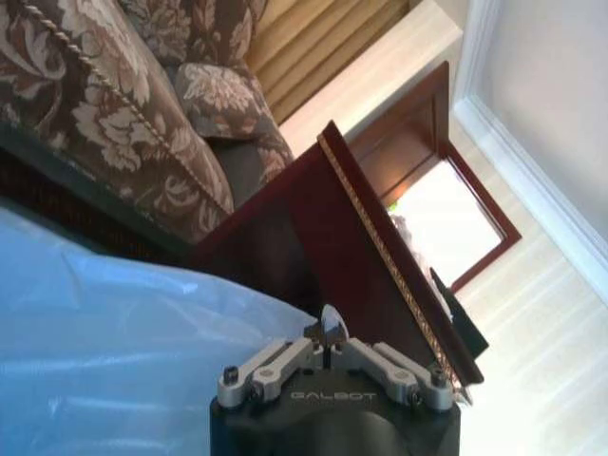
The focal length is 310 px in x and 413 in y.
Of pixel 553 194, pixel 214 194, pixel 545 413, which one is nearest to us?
pixel 214 194

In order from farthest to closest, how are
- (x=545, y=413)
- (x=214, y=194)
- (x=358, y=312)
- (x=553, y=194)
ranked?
(x=553, y=194), (x=545, y=413), (x=214, y=194), (x=358, y=312)

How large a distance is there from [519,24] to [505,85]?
18.80 inches

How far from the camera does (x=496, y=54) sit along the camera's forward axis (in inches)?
107.56

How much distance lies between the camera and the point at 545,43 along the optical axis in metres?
2.27

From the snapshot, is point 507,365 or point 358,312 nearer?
point 358,312

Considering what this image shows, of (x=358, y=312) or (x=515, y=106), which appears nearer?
(x=358, y=312)

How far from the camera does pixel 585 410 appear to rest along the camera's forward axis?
2335 mm

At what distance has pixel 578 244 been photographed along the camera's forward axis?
263.6cm

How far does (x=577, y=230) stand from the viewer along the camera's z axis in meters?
2.67

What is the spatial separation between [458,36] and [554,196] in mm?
1416

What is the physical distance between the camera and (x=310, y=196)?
26.66 inches

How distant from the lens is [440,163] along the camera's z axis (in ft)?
10.81

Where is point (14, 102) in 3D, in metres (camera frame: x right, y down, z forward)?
(-0.554, -0.182, 0.584)

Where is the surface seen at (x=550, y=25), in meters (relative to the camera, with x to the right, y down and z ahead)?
(1.728, -1.092, 2.181)

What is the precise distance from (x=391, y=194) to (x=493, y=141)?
1097mm

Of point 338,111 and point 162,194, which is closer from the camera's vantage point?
point 162,194

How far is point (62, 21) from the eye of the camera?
58.5 centimetres

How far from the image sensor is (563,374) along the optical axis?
2.44m

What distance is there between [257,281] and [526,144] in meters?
3.18

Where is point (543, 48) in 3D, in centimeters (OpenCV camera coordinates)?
(177.6, -102.0, 230.3)

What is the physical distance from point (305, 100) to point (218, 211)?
2.64 m

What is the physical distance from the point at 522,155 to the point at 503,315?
1.19 m
